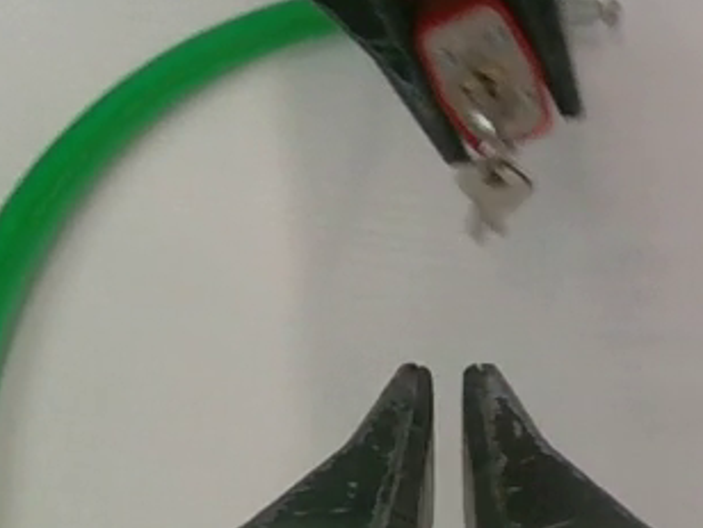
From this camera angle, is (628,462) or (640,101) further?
(640,101)

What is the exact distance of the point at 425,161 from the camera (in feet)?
0.96

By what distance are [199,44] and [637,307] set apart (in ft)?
0.48

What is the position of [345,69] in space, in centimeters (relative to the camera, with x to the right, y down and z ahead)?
(-0.1, -5.9, 29.9)

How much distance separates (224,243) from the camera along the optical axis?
264 mm

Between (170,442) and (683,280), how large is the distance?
0.16 metres

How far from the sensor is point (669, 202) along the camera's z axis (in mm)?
308

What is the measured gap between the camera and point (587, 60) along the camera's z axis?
327 millimetres

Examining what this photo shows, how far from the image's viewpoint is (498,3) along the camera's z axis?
0.18 m

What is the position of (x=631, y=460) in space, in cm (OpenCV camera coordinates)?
(7.7, 5.4, 26.4)

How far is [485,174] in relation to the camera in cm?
19.3

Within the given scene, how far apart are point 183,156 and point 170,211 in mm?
17

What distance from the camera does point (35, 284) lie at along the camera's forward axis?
247 mm

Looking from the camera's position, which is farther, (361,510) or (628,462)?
(628,462)

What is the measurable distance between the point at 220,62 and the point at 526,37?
0.12 m

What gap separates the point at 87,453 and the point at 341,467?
14.4 cm

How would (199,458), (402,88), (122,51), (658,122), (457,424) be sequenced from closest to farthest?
(457,424) → (402,88) → (199,458) → (122,51) → (658,122)

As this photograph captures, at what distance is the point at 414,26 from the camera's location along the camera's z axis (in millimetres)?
181

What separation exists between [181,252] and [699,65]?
0.20 meters

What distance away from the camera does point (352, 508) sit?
3.57 inches

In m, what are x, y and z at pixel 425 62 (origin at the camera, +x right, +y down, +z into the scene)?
(0.014, -0.037, 0.182)

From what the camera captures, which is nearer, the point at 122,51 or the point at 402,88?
the point at 402,88

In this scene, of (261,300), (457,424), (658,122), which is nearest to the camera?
(457,424)
